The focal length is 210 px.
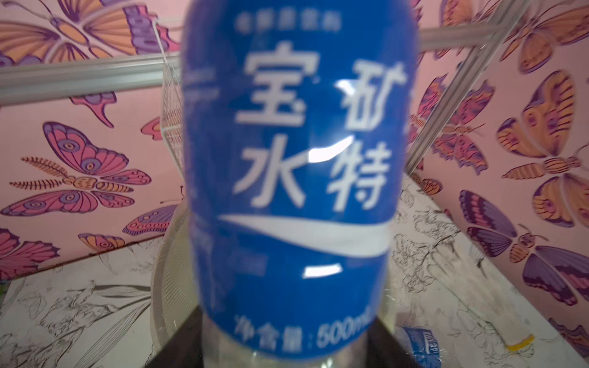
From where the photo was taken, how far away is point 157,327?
0.19 m

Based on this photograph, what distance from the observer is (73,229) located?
45.2 centimetres

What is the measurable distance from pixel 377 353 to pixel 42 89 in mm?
415

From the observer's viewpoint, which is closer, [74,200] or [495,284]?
[74,200]

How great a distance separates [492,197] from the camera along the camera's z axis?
549 mm

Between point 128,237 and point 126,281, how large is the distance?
0.10 meters

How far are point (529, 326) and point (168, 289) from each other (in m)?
0.72

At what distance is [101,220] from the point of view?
1.524 ft

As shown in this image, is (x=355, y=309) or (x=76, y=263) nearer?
(x=355, y=309)

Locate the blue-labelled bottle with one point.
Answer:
(286, 178)

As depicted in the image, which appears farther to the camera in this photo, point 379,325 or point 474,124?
point 474,124

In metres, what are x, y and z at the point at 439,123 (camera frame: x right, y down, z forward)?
(0.469, -0.162, 0.624)

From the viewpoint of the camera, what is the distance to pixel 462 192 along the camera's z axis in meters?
0.62

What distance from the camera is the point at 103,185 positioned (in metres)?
0.41

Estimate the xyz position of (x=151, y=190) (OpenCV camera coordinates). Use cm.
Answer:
(-29.8, 2.2, 46.2)

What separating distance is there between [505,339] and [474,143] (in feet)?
1.41

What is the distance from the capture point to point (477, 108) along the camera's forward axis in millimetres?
541

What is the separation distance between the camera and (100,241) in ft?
1.66
